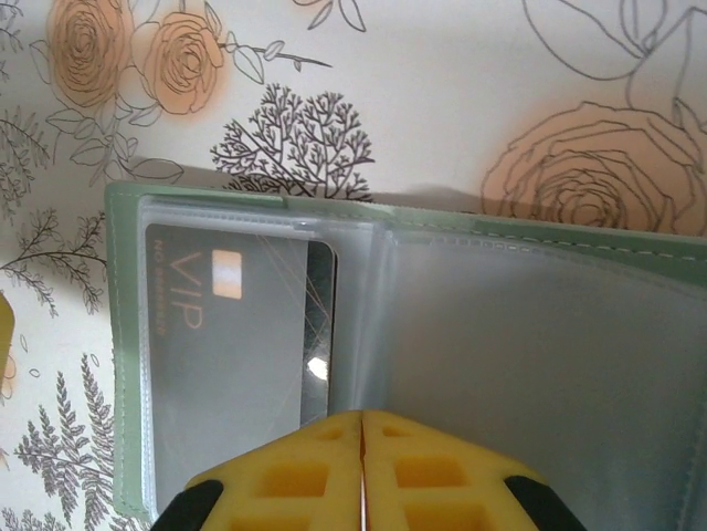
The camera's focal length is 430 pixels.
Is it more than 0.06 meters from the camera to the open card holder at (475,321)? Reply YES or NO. YES.
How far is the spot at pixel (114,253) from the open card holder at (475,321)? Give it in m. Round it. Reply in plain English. Just about 0.11 meters.
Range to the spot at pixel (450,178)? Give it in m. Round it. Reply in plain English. Roughly 0.09 meters from the viewpoint.
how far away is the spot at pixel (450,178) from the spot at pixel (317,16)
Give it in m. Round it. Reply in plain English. My estimate is 0.05 meters.
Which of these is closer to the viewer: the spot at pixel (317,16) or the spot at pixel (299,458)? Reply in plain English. It looks like the spot at pixel (299,458) is nearer.
